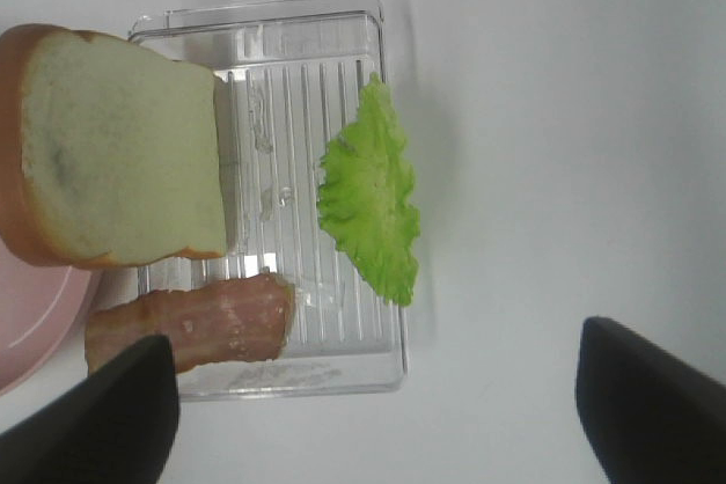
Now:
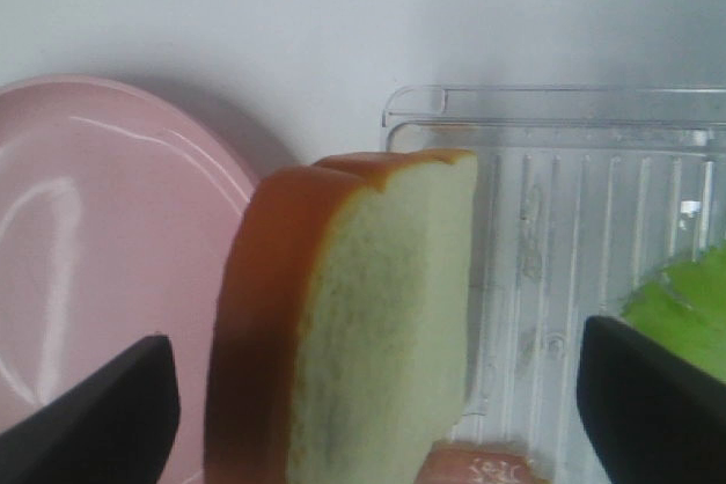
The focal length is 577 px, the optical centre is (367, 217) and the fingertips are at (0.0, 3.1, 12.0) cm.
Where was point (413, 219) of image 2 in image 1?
[129, 74]
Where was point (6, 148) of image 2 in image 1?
out of view
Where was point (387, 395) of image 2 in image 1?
[115, 174]
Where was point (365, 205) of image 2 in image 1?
[72, 43]
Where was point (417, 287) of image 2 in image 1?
[140, 121]
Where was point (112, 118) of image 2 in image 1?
out of view
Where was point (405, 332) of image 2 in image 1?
[131, 145]
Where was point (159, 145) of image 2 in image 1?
out of view
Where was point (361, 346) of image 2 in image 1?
[83, 128]
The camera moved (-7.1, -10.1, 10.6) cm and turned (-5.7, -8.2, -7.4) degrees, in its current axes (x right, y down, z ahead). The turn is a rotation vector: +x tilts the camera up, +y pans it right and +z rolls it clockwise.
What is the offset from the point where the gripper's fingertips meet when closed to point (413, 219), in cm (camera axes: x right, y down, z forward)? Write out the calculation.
Match in image 1: (129, 74)
Lens distortion: small
With the camera's turn undone = (129, 74) rotated by (5.7, 8.2, 7.4) degrees = (238, -5)
Parallax in y = -5 - 219 = -224 px
Pixels from centre = -5 - 217 = -222 px
Depth = (focal length × move down - pixels from centre × move ahead) / parallax = (577 × (-10.1) - (-222) × 10.6) / (-224) = (-5827.7 - (-2353.2)) / (-224) = -3474.5 / (-224) = 15.5 cm
Right of the camera = (x - centre x) × depth / focal length = (413 - 367) × 15.5 / 577 = 1.2 cm
Down from the camera = (y - centre y) × depth / focal length = (219 - 217) × 15.5 / 577 = 0.1 cm
From the fingertips = (right, down, depth) - fingertips = (1.2, 0.1, 15.5) - (0.0, 3.1, 12.0) = (1.2, -3.0, 3.5) cm
Between the fingers? no
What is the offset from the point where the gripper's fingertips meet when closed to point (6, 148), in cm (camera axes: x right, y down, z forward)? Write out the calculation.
Match in image 1: out of view, so can't triangulate
Depth by eye ≈ 26.8 cm
Right of the camera ≈ -16.5 cm
Down from the camera ≈ -3.2 cm
From the fingertips = (right, down, depth) - fingertips = (-16.5, -3.2, 26.8) - (0.0, 3.1, 12.0) = (-16.5, -6.3, 14.8) cm
Between the fingers? no
